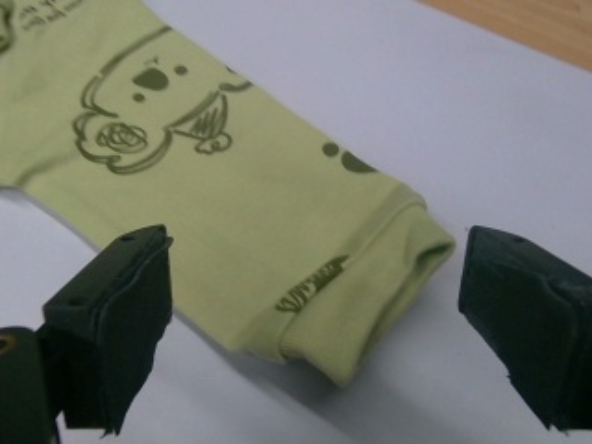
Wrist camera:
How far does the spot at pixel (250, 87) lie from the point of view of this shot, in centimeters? Its depth is about 18.1 cm.
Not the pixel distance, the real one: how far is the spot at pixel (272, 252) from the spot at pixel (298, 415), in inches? I get 2.1 in.
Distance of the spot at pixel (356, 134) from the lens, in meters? It's about 0.176 m away.
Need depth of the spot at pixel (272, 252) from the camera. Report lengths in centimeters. It's roughly 14.7 cm from the lens.
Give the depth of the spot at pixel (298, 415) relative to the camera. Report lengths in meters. Somewhere near 0.127 m.
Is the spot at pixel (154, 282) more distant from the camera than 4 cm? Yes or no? Yes.
